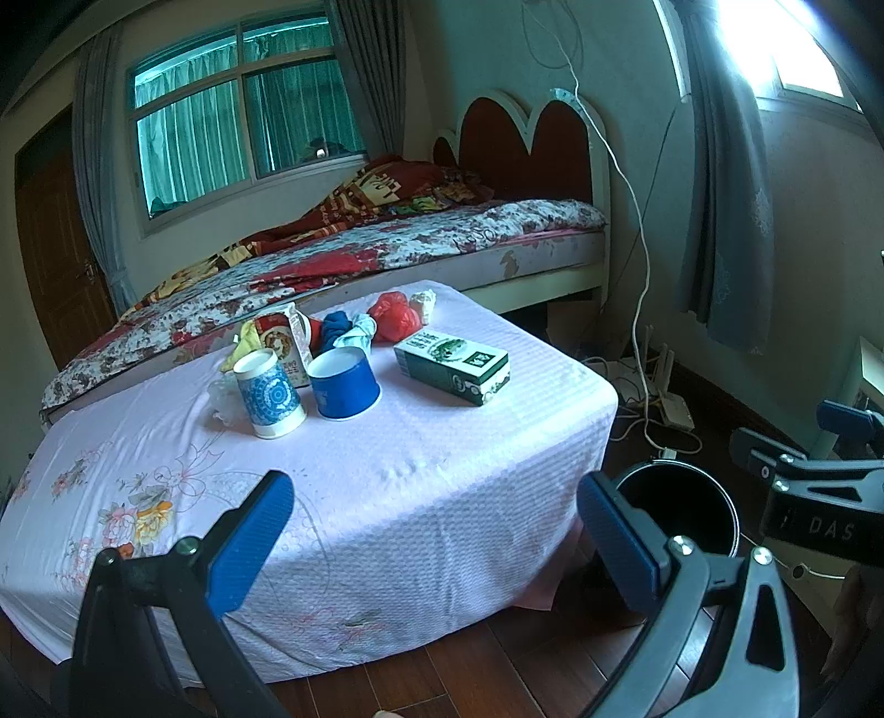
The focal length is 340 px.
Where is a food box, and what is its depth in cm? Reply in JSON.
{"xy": [468, 370], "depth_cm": 33.0}
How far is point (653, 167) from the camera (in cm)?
72.9
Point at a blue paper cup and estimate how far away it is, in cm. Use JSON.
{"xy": [345, 385], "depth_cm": 34.5}
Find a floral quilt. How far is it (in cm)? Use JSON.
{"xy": [194, 312], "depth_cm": 63.4}
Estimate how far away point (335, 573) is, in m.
0.258
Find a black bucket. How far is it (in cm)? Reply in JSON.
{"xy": [685, 502], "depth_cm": 43.1}
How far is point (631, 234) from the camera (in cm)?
92.4
